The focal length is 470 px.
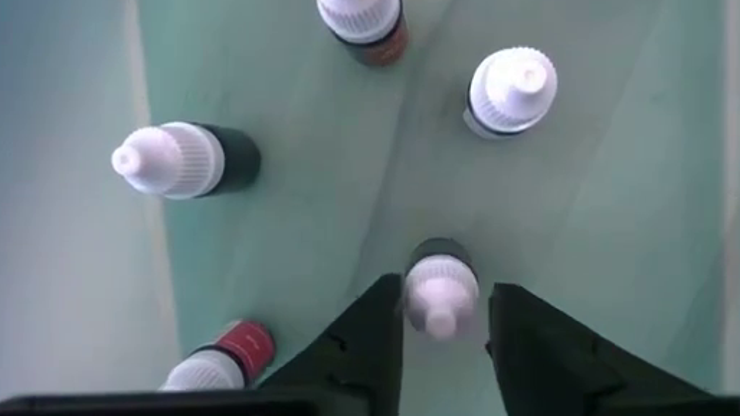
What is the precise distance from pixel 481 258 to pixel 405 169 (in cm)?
3.5

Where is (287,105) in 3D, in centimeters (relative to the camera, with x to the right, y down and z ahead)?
(-2.4, -3.0, 14.0)

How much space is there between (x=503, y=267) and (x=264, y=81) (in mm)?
89

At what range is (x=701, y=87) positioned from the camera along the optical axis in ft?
0.403

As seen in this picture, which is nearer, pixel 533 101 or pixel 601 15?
pixel 533 101

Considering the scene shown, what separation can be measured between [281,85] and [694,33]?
118mm

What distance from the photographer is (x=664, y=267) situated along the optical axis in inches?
5.07

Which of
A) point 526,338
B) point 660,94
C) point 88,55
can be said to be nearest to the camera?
point 526,338

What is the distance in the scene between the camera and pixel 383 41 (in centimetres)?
11.4

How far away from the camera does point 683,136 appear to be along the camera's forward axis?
0.409ft

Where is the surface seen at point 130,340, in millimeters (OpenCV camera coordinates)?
(-76, 43, 154)

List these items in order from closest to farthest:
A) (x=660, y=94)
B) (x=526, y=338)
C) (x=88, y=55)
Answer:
(x=526, y=338), (x=660, y=94), (x=88, y=55)

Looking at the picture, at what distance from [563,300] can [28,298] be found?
170 mm

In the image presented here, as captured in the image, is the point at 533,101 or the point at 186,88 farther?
the point at 186,88

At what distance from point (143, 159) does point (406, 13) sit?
0.080 meters

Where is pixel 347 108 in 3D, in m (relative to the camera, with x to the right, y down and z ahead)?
(-0.006, -0.029, 0.138)

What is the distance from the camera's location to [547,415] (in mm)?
71

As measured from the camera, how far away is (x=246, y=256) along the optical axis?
0.147 meters

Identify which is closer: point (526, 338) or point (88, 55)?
point (526, 338)

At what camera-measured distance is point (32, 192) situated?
0.506 feet

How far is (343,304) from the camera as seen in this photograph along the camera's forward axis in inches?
5.66

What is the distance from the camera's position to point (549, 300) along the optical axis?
0.442ft
